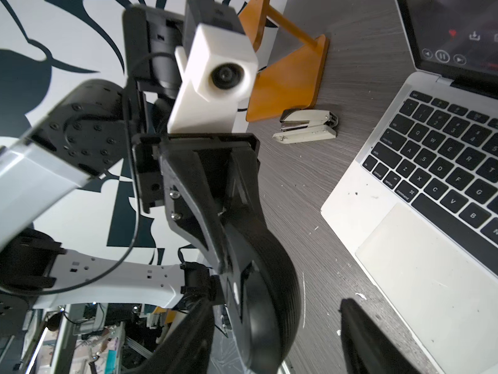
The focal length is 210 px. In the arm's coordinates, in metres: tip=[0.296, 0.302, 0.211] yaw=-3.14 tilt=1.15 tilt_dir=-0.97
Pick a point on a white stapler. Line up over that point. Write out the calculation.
White stapler: at (307, 126)
Going straight down, the gripper lands at: (281, 308)
Error right in the image ≈ -0.132 m (measured in the arm's xy plane; from this camera angle, the point appears right of the landing spot)
Error up in the image ≈ 0.252 m
Image right, in the arm's axes = (cos(yaw), sin(yaw)) = (cos(-3.14), sin(-3.14)) = (-1.000, -0.002)
Image up, in the arm's axes = (-sin(yaw), cos(yaw)) = (0.002, -1.000)
Move = error right · image right + error up · image up = -0.132 · (-1.000, -0.002) + 0.252 · (0.002, -1.000) = (0.133, -0.252) m
Goal = tip + move = (0.296, 0.302) + (0.133, -0.252) = (0.429, 0.050) m
Distance to move = √(0.133² + (-0.252)²) = 0.285 m
Already lined up (within 0.02 m)? 0.285 ≥ 0.02, so no
